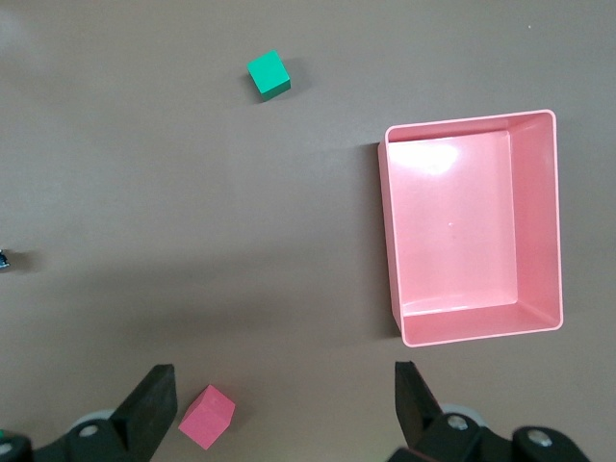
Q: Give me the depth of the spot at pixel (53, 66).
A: 58.7cm
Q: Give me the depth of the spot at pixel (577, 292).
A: 64.4cm
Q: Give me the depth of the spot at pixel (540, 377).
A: 66.2cm
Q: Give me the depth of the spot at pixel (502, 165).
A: 61.8cm
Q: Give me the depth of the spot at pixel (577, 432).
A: 67.5cm
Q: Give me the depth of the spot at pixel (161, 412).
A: 13.5cm
